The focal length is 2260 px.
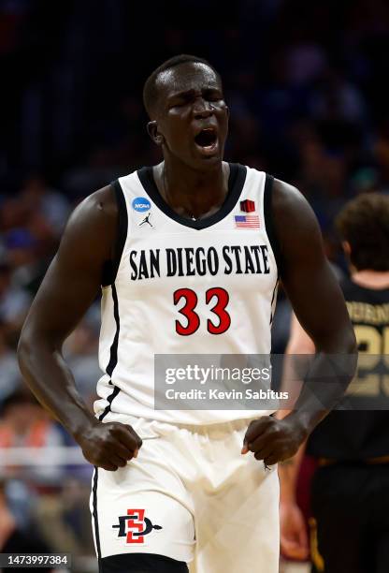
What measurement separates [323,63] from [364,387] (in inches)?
508

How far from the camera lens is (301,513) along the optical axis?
36.3 feet

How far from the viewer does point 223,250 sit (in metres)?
7.59

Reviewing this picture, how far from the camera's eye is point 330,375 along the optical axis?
762cm

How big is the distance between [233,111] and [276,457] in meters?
15.1

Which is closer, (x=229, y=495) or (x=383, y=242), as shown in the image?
(x=229, y=495)

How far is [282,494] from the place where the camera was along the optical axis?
10.7 m

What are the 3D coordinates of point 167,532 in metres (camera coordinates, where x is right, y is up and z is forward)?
(-0.08, -0.76, 6.99)

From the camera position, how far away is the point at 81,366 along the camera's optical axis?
17.1m

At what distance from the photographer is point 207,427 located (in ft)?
24.2

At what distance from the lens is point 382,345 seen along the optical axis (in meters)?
9.44

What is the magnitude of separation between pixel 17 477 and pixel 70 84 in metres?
11.2

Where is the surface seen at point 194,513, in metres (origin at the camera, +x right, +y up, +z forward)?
(0.00, -0.73, 7.29)

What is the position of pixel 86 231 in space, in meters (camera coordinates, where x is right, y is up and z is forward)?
(-0.36, 0.18, 7.54)

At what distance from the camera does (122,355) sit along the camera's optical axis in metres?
7.55

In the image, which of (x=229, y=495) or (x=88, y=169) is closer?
(x=229, y=495)

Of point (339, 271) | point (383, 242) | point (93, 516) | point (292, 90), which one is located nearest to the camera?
point (93, 516)

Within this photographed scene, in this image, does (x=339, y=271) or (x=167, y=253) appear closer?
(x=167, y=253)

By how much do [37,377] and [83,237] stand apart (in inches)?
19.4

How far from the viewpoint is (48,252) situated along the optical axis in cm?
2006

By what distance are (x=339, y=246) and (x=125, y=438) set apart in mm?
7025

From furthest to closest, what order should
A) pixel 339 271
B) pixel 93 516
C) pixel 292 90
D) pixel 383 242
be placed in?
pixel 292 90, pixel 339 271, pixel 383 242, pixel 93 516

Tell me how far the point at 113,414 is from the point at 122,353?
0.23 metres
